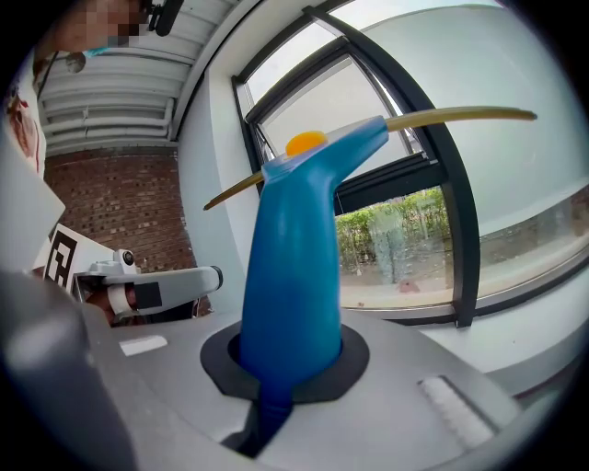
Prompt: What's the camera depth reading for the point at x=419, y=281? (Unit: cm) Tell me briefly.
Response: Maybe 52.3 cm.

Prompt: Compute the depth of the point at x=250, y=192 in camera coordinates. (Unit: cm) Tell me briefly.
Response: 80.1 cm from the camera.

Prompt: Checking: how far is the point at x=386, y=251 from my camera right now? (Unit: cm) Tell me briefly.
Response: Around 60.8 cm.

Prompt: Depth of the point at x=408, y=161 from the viewer? (Unit: cm) Tell me briefly.
Response: Roughly 40.0 cm from the viewpoint.

Prompt: From the viewpoint of this shot, is the point at x=350, y=243 under 54 cm away?
Response: no

